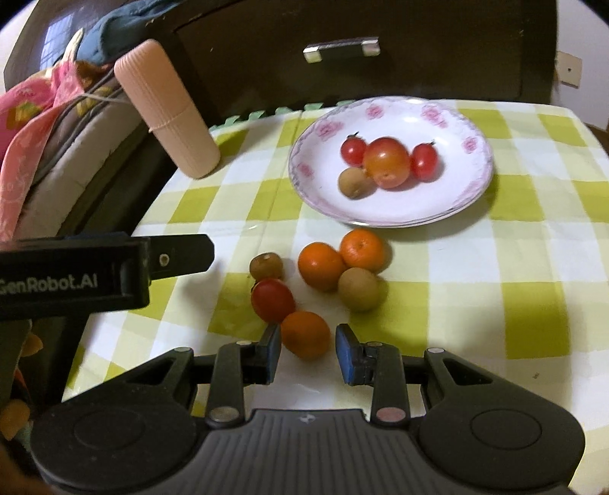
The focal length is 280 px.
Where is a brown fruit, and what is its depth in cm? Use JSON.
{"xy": [267, 265], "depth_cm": 21.0}
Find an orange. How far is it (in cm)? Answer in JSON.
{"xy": [305, 332], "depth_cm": 15.1}
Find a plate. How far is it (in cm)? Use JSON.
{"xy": [413, 121], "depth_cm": 25.6}
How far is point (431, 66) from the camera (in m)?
0.25
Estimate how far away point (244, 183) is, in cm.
30.0
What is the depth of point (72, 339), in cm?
24.5
